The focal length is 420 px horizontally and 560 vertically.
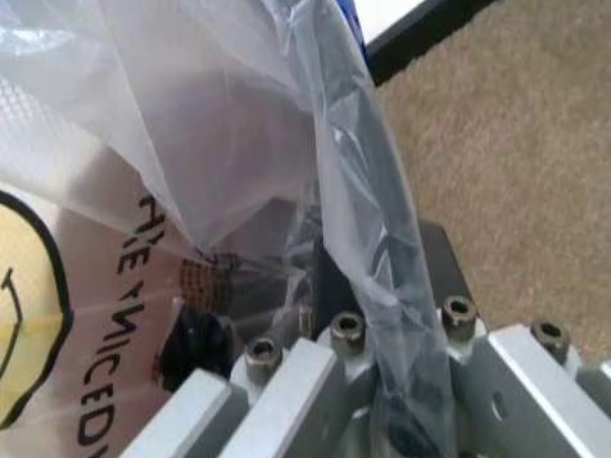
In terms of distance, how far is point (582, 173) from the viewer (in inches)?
13.73

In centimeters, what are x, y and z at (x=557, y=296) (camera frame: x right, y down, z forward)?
(21.3, 4.3, 34.2)

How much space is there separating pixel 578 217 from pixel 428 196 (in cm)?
13.4

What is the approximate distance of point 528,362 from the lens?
0.248ft

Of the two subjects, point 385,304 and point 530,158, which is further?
point 530,158

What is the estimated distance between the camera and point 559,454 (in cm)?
6.5

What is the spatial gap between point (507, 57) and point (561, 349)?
0.383m

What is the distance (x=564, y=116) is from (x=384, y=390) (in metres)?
0.366

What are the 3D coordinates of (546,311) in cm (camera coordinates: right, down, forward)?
(20.4, 5.2, 34.4)

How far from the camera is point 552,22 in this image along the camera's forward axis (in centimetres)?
38.3

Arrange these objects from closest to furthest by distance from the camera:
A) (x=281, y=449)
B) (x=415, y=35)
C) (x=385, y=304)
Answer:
(x=281, y=449) → (x=385, y=304) → (x=415, y=35)

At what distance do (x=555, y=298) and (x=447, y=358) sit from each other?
12.27 inches

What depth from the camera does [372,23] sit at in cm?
41.5

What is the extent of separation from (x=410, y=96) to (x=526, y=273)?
0.608 feet

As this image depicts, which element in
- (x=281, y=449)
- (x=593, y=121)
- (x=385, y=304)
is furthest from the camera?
(x=593, y=121)

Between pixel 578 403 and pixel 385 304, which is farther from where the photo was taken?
pixel 385 304

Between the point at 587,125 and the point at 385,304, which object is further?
the point at 587,125

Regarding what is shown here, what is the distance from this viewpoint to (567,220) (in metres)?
0.349

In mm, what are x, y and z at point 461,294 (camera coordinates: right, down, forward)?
(39, 12, 103)

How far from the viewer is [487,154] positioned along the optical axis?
1.305 ft

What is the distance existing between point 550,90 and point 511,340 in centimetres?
36.8

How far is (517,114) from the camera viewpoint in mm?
388

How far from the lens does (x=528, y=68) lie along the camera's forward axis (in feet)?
1.280
